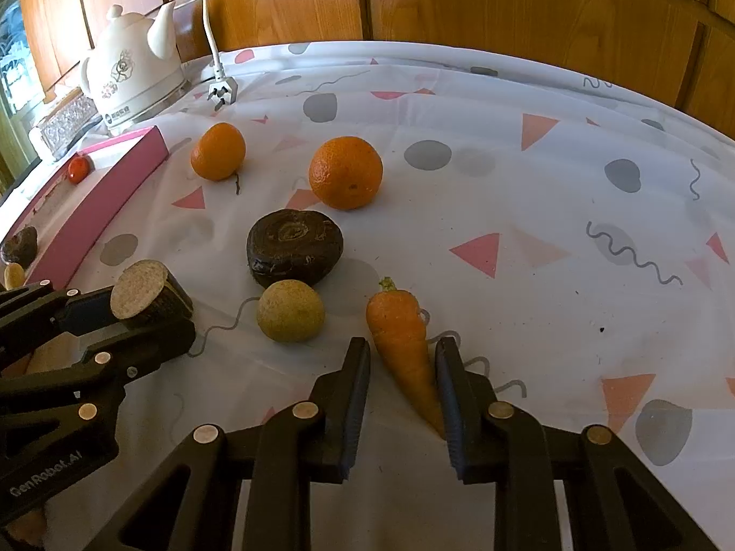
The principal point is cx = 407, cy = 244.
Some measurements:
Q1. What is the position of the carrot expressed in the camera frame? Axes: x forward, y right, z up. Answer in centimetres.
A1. (11.4, -0.2, -2.3)

